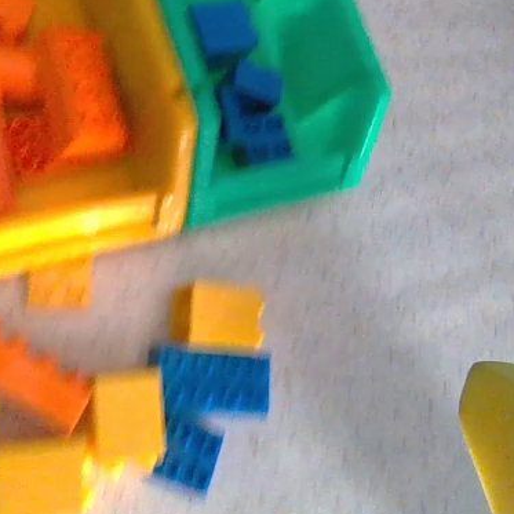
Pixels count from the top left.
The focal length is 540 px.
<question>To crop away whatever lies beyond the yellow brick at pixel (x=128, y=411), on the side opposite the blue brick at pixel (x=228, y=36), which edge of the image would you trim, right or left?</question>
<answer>left</answer>
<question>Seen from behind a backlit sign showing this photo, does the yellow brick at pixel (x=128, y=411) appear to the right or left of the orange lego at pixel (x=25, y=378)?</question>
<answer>left</answer>
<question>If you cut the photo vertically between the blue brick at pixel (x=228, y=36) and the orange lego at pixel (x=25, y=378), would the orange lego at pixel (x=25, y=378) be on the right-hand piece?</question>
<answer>no</answer>
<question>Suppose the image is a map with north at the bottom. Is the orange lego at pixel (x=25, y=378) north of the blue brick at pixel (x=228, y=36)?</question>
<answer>yes</answer>
